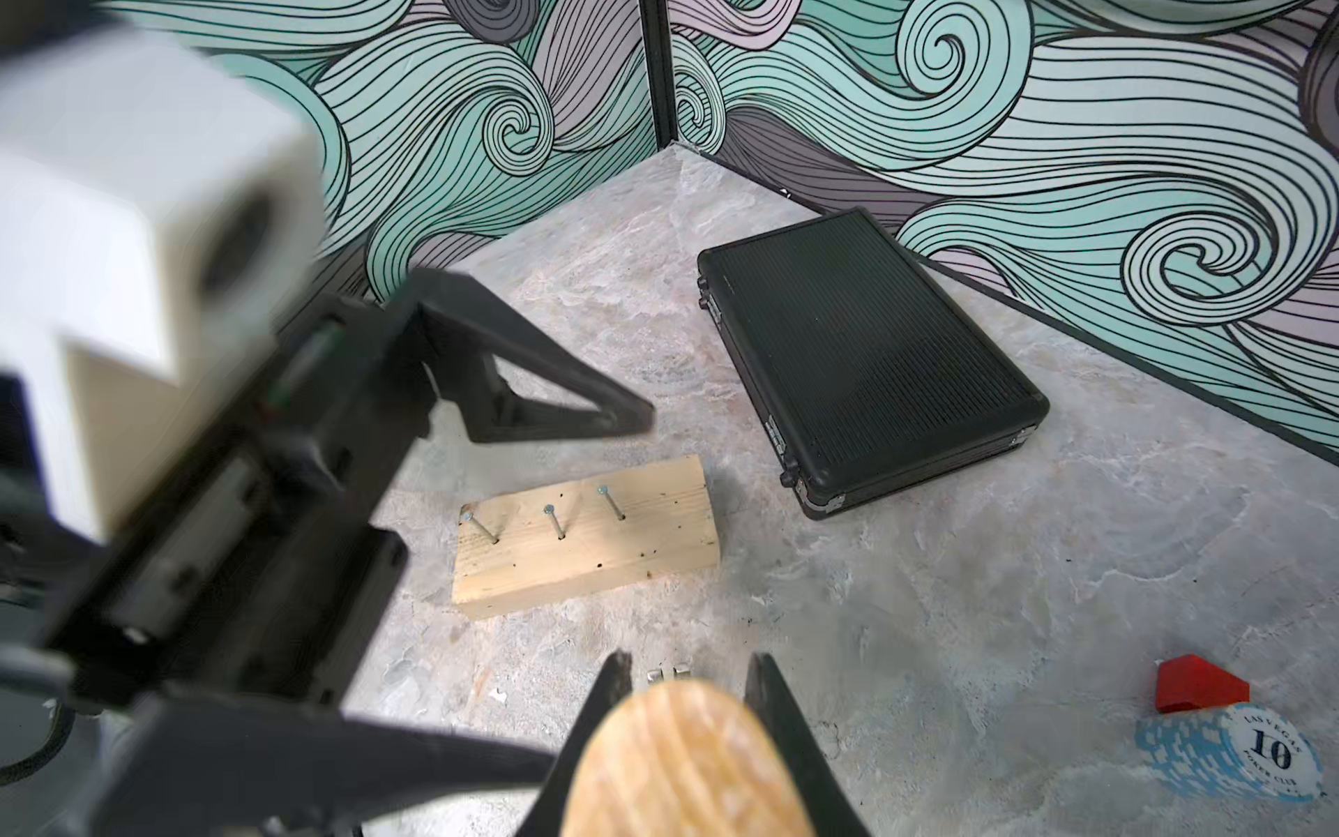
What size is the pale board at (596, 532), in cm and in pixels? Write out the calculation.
Actual size ≈ 20.3 cm
Edges: (455, 565), (710, 507)
Apparent size = √((710 − 455)² + (565 − 507)²) = 262 px
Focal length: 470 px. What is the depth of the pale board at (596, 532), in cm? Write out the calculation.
Depth = focal length × actual size / apparent size = 470 × 20.3 / 262 = 36.4 cm
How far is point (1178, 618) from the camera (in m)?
0.346
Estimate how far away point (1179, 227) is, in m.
0.432
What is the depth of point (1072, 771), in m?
0.300
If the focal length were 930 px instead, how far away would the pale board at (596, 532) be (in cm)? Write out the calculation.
Depth = focal length × actual size / apparent size = 930 × 20.3 / 262 = 72.1 cm
